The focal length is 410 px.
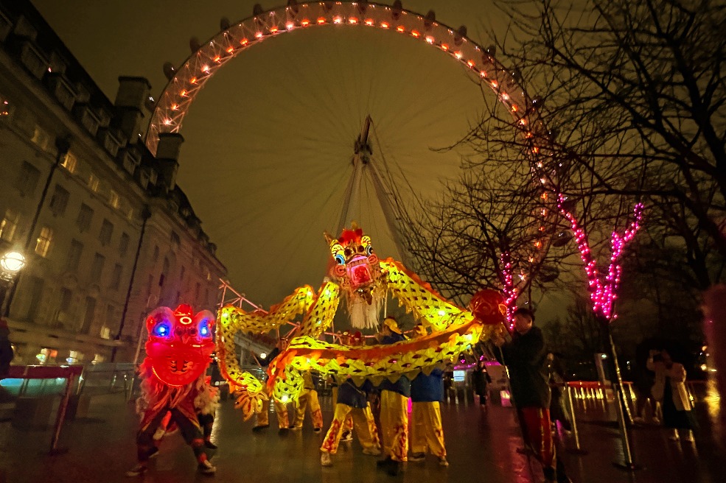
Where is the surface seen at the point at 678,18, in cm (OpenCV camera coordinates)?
(307, -217, 399)

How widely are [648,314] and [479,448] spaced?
23226 millimetres

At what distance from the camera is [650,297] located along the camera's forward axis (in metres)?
19.0

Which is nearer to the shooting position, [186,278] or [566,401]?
[566,401]

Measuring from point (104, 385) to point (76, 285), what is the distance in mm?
8526

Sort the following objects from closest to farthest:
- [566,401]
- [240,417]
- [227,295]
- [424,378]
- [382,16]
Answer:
[424,378]
[566,401]
[240,417]
[382,16]
[227,295]

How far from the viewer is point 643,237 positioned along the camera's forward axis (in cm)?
1062

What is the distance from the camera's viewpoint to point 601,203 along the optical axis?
6.75m

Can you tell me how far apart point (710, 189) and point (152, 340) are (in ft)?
25.3

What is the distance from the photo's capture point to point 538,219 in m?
5.81

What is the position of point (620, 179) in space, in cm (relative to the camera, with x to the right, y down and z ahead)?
(350, -85, 558)

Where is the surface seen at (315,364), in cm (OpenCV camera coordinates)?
(-59, 153, 512)

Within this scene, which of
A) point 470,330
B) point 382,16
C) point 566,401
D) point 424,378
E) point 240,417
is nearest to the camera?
point 470,330

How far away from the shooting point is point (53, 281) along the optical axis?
55.0ft

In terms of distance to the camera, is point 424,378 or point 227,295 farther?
point 227,295

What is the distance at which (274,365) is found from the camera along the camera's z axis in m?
5.21

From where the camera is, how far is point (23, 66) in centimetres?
1438

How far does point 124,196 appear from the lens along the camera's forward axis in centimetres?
2233

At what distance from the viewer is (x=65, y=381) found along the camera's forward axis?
6.03 metres

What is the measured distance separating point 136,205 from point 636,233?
24.2m

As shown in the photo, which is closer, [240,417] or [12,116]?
[240,417]

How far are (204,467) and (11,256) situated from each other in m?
4.98

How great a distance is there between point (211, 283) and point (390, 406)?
1339 inches
